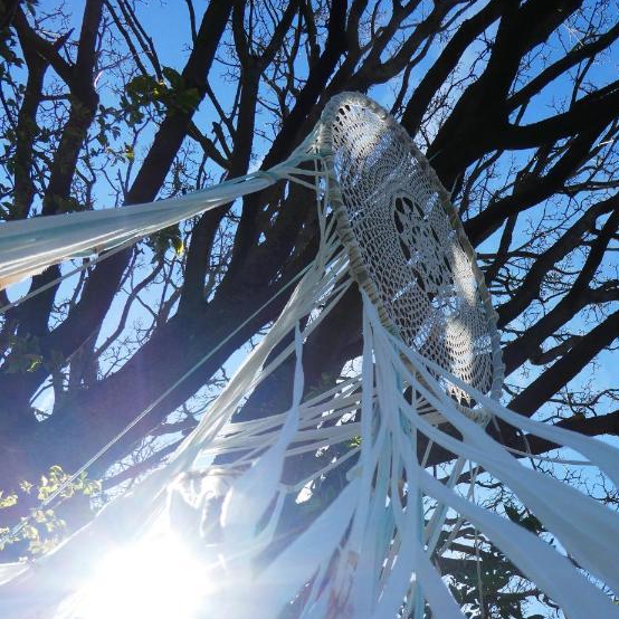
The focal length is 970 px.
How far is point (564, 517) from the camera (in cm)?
65.8
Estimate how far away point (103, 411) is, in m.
1.580
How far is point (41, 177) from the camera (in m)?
1.637
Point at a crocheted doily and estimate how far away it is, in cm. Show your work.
Pixel: (408, 243)
Edges: (336, 97), (484, 392)
Apparent size = √((484 − 336)² + (392 − 97)²) = 330 px
True size ≈ 42.0 cm
Distance from the camera = focal length × true size / apparent size = 970 × 42.0 / 330 = 123.5 cm
